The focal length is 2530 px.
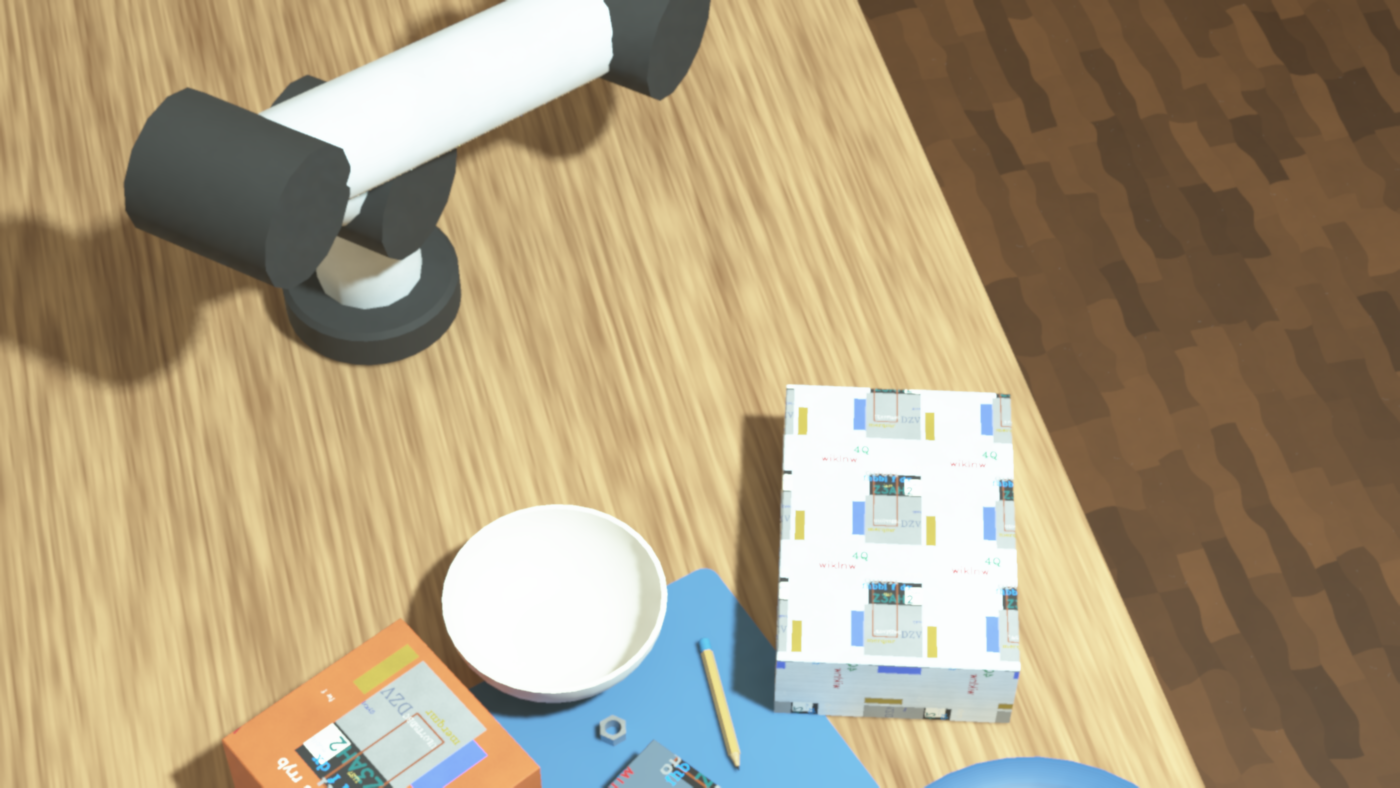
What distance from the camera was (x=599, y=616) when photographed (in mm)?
1657

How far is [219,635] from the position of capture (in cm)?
165.3

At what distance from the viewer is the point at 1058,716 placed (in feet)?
5.313

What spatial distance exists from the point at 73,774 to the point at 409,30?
2.259 ft

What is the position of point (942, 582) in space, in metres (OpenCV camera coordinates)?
(0.154, 0.120, 1.602)

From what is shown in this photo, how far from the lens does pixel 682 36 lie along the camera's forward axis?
1764 mm

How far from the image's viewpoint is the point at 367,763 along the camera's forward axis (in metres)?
1.513

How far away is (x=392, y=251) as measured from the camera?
5.571ft

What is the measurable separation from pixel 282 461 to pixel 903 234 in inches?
19.15

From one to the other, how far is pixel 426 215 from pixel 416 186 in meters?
0.037

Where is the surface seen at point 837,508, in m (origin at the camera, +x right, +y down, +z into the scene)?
(0.089, 0.074, 1.637)

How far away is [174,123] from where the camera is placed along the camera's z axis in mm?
1550

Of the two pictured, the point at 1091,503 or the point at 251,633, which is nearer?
the point at 251,633

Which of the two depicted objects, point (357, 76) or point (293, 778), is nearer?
point (293, 778)

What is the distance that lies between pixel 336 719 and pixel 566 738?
0.512 ft

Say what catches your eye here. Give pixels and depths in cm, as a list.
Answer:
- box (897, 555): 161.5 cm
- pencil (720, 701): 161.5 cm

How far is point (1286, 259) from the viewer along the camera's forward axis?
283.4 centimetres

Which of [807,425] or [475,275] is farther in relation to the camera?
[475,275]
